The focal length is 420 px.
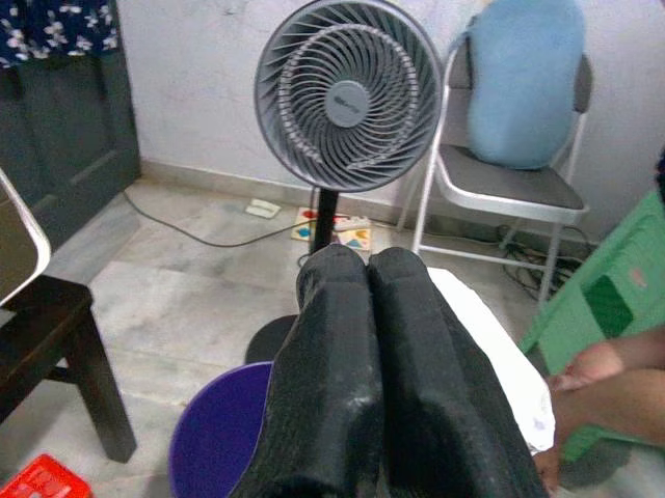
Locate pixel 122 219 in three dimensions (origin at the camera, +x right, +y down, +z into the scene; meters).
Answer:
(-0.665, -0.085, 1.343)

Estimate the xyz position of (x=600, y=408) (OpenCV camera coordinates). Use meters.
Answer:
(0.439, 0.264, 0.686)

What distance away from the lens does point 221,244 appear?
131.8 cm

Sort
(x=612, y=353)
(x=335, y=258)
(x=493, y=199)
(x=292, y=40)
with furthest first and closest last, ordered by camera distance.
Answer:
(x=493, y=199)
(x=612, y=353)
(x=292, y=40)
(x=335, y=258)

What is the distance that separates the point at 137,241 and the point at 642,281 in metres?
1.267

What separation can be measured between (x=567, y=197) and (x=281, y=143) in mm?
788

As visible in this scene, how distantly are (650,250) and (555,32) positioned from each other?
599 millimetres

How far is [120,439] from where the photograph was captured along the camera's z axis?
75.8 cm

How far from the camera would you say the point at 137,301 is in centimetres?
109.3

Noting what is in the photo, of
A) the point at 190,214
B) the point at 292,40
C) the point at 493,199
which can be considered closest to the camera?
the point at 292,40

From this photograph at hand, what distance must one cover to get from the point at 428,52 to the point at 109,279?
998 mm

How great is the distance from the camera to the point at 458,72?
1.141m

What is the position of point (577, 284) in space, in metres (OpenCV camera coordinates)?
(0.554, 0.087, 0.945)

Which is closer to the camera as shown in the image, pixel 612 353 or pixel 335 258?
pixel 335 258

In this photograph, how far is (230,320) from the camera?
1.086m

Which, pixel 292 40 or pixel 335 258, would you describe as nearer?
pixel 335 258

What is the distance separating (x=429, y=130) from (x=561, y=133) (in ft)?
2.431

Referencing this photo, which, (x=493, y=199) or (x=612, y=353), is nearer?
(x=612, y=353)

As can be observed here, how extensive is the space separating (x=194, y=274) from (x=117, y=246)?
0.841 feet

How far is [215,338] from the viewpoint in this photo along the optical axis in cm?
103.6

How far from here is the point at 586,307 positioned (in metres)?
0.901

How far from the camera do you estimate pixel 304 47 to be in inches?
21.50

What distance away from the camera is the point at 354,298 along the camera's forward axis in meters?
0.070
